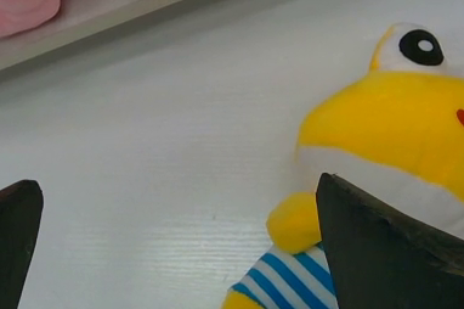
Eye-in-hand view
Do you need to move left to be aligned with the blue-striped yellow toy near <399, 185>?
No

